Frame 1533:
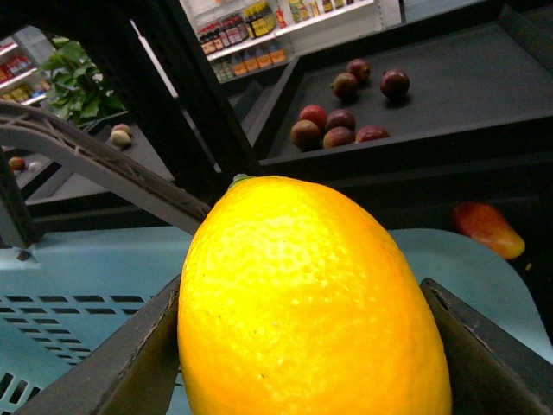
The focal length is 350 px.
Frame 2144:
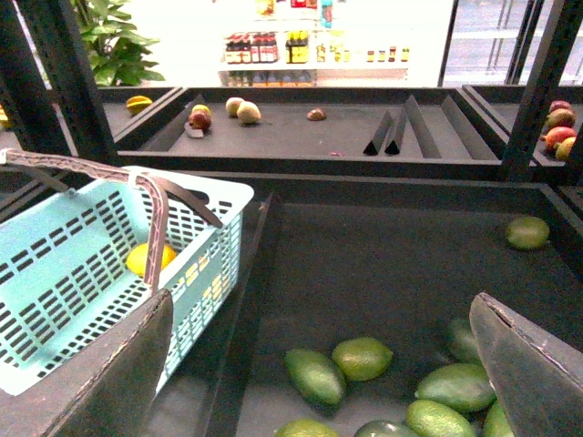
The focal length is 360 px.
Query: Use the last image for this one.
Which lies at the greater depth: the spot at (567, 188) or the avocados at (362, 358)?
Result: The spot at (567, 188).
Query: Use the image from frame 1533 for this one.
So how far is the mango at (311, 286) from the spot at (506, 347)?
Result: About 42 millimeters.
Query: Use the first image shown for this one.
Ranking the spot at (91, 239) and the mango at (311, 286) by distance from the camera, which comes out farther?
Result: The spot at (91, 239).
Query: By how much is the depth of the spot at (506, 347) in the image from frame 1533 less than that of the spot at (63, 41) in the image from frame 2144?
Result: 725 millimeters.
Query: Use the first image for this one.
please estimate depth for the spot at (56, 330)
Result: About 270 millimeters.
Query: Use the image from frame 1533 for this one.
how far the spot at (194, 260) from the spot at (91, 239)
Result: About 153 millimeters.
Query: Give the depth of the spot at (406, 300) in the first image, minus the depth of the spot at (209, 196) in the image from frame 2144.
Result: -518 millimeters.
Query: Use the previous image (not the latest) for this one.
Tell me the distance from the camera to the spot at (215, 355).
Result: About 66 millimeters.
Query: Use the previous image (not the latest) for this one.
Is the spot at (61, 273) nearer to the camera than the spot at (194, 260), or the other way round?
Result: The spot at (194, 260).
